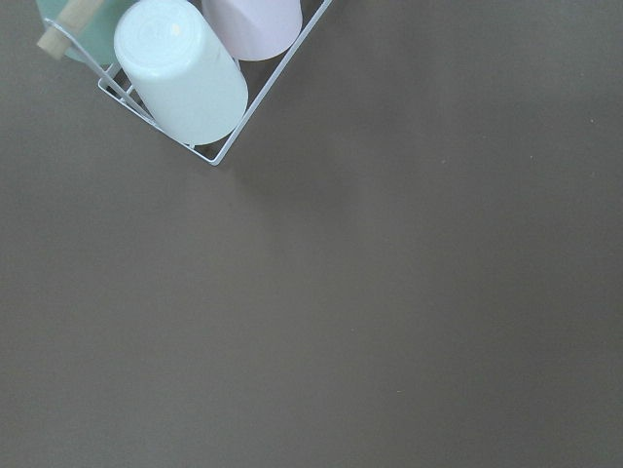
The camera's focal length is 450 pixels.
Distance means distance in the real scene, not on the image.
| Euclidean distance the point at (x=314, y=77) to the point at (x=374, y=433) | 33.6 cm. |
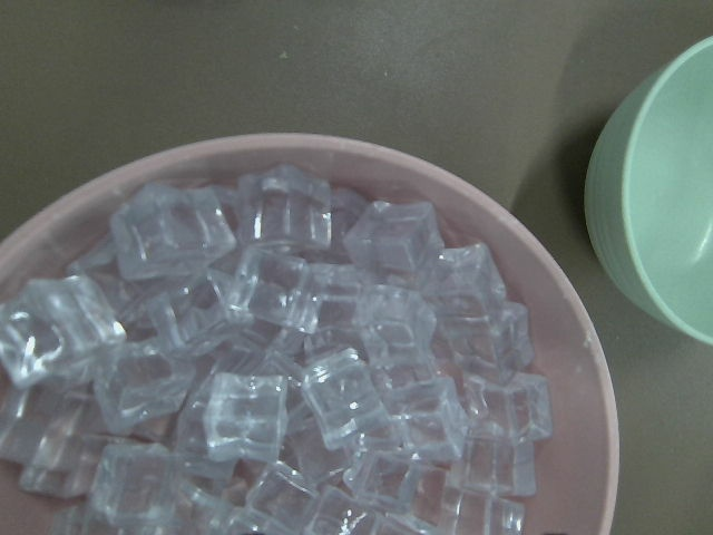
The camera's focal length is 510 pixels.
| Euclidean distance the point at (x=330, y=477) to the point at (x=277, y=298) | 7.3 cm. |
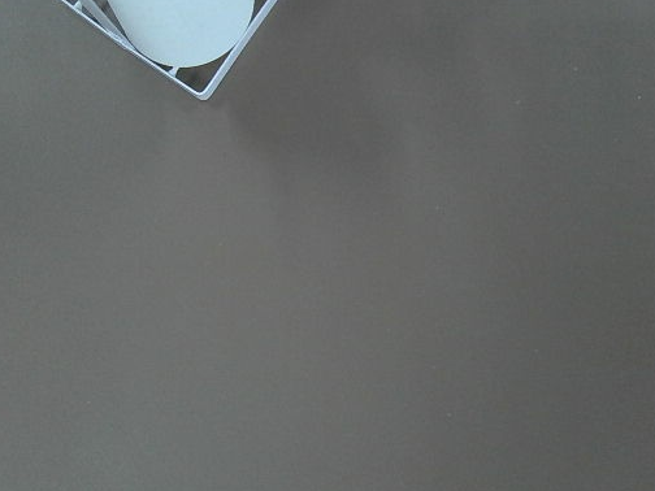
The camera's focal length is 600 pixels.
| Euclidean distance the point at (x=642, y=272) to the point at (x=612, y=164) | 7.6 cm. |
